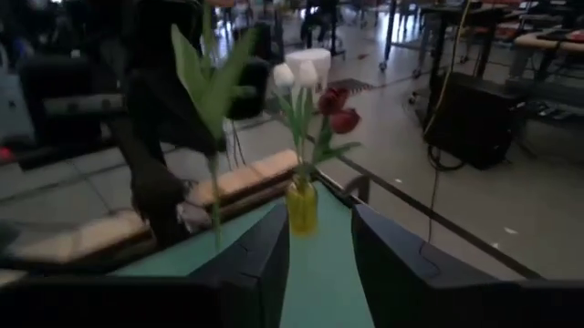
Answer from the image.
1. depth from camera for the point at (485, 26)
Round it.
9 ft
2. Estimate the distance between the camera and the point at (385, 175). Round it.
7 ft
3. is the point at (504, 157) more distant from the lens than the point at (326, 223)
yes
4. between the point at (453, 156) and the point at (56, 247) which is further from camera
the point at (453, 156)
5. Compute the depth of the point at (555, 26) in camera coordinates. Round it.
8 ft
